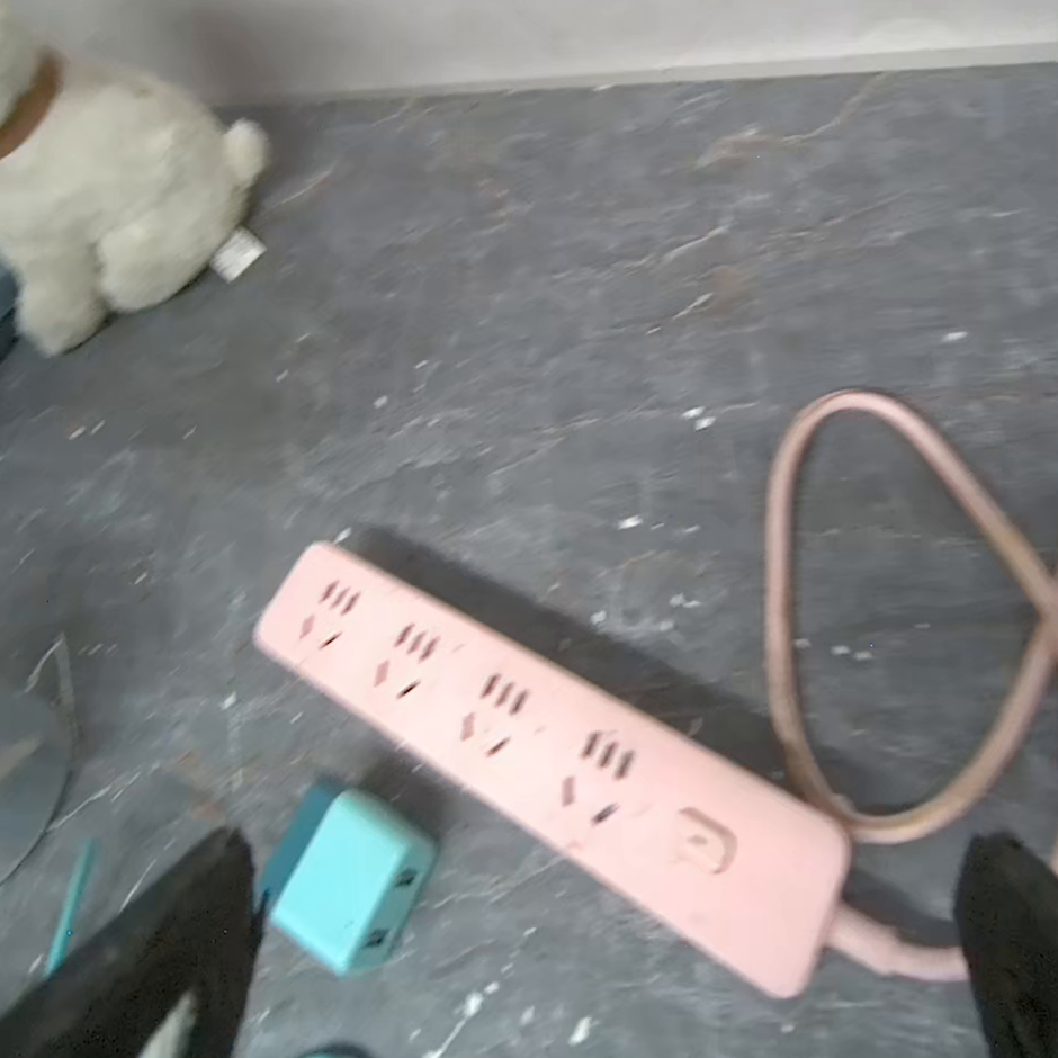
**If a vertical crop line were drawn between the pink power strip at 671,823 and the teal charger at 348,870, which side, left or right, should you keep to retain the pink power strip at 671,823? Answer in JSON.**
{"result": "right"}

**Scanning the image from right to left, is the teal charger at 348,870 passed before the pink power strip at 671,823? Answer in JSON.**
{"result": "no"}

